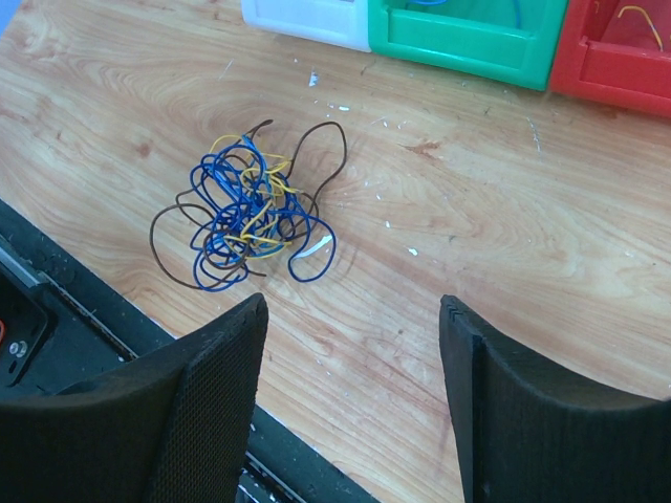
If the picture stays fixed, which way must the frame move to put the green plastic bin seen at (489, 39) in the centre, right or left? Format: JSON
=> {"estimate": "right"}
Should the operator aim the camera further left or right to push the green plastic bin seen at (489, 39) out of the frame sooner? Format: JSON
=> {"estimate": "left"}
